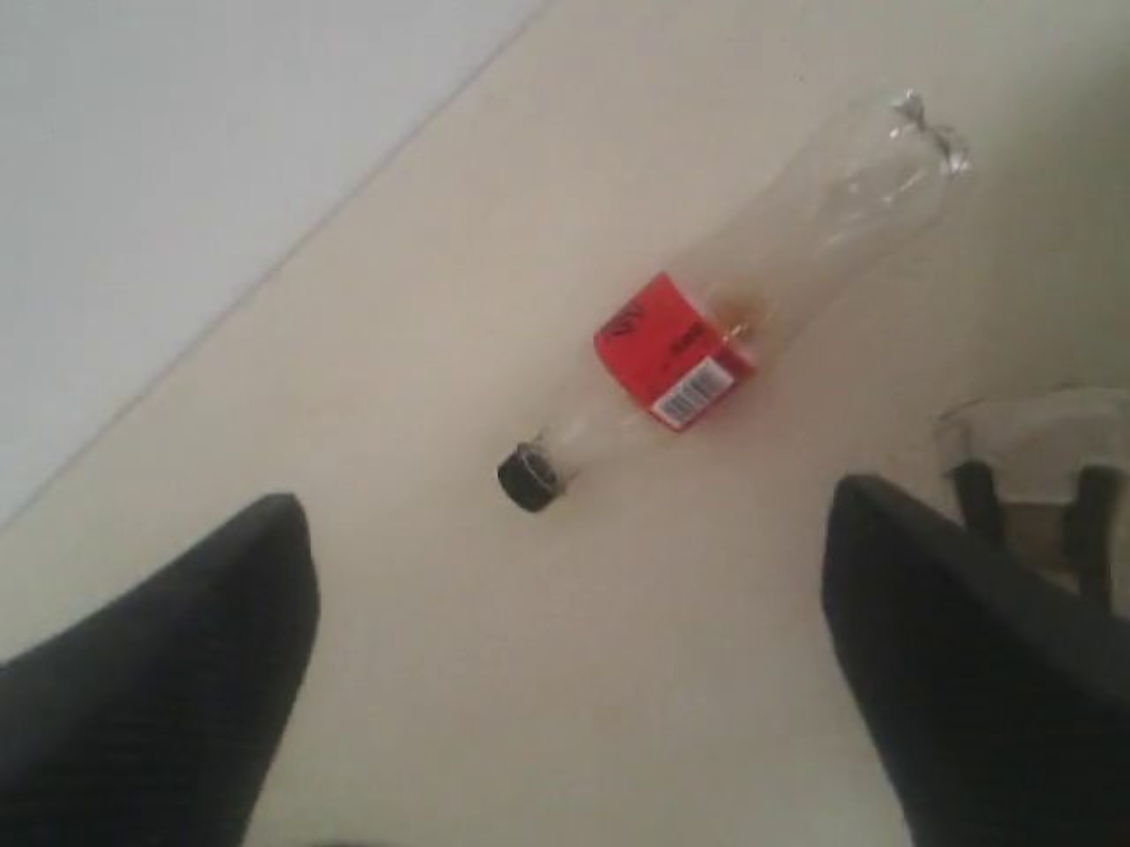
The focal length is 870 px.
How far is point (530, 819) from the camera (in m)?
0.433
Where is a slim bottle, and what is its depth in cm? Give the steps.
Location: (866, 186)
Endpoints: (512, 498), (931, 125)
Apparent span = √((931 - 512)² + (498 - 125)²) = 561 px
Actual span ≈ 25.5 cm
Depth = focal length × actual span / apparent span = 870 × 25.5 / 561 = 39.5 cm
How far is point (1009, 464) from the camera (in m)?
0.359
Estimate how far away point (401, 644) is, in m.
0.478
